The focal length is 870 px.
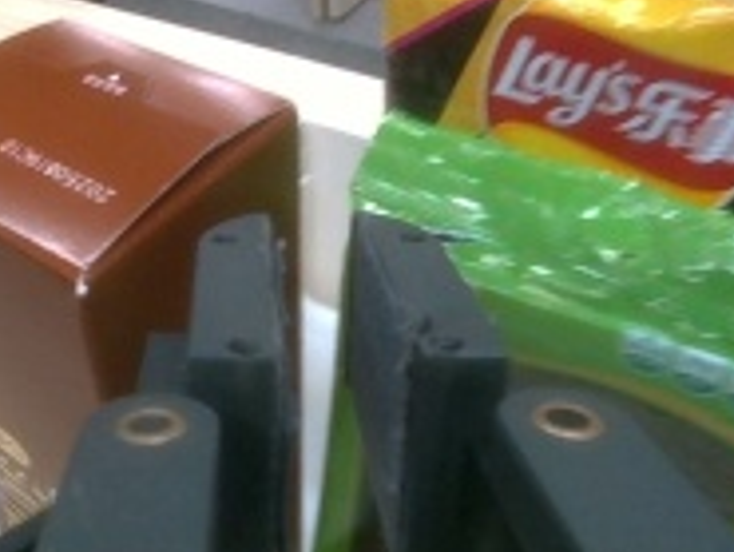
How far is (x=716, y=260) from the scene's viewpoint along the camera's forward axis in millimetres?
172

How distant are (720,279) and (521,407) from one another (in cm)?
10.9

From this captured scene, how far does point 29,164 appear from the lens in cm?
11.3

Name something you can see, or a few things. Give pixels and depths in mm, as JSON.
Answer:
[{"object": "green packet", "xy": [660, 351], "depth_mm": 173}]

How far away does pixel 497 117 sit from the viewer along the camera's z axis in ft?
0.65

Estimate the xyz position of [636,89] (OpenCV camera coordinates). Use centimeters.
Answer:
(5.3, -3.8, 18.0)

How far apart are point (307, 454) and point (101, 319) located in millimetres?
207

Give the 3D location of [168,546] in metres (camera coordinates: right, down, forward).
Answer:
(-0.012, 0.017, 0.054)

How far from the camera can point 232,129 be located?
0.395 ft

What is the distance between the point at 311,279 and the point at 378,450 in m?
0.27

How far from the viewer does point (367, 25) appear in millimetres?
1812

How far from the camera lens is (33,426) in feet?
0.43

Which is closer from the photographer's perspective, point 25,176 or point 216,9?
point 25,176

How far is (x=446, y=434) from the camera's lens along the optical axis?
3.08 inches

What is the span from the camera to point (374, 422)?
0.284 ft

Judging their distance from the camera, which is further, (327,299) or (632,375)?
(327,299)

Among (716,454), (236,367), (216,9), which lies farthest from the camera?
(216,9)

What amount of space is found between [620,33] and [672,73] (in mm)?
12
